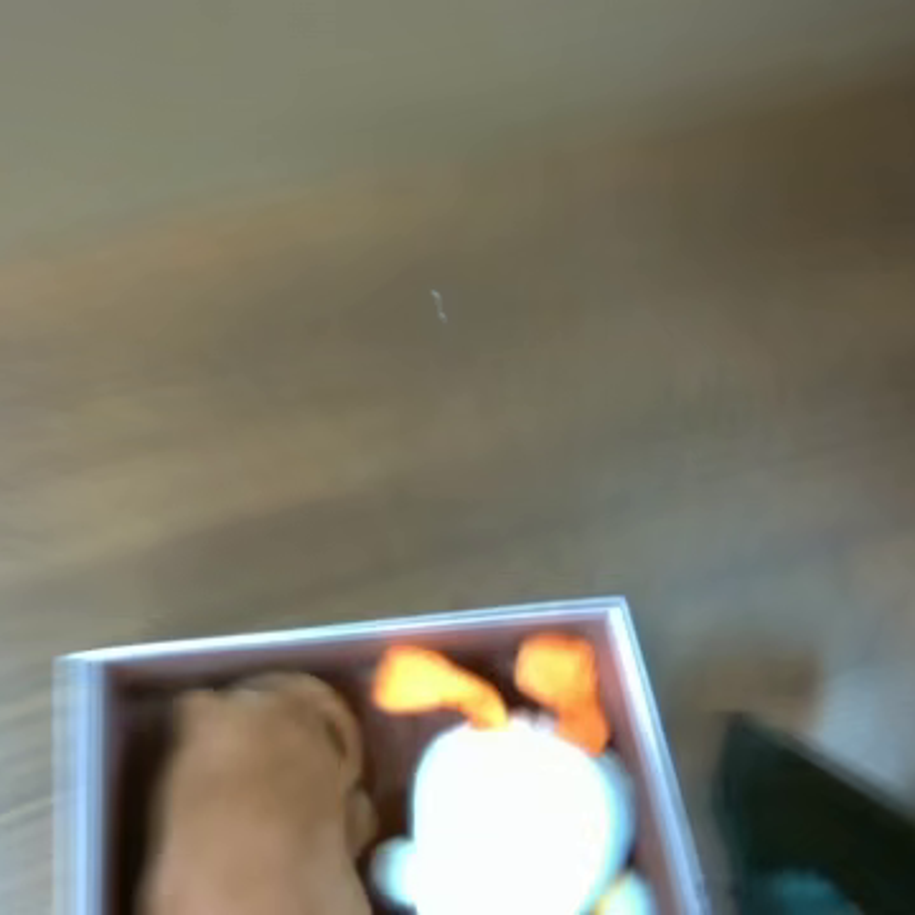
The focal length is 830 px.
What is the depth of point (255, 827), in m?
0.267
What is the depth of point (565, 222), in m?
0.496
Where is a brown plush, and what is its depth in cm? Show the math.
Position in the image: (265, 814)
Edges: (158, 794), (364, 794)
Size in the image = 364 - 158 = 206 px
Physical size ≈ 7.3 cm
Distance from the camera = focal length · physical size / size in the image = 830 · 7.3 / 206 = 29.4 cm
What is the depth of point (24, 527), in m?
0.394
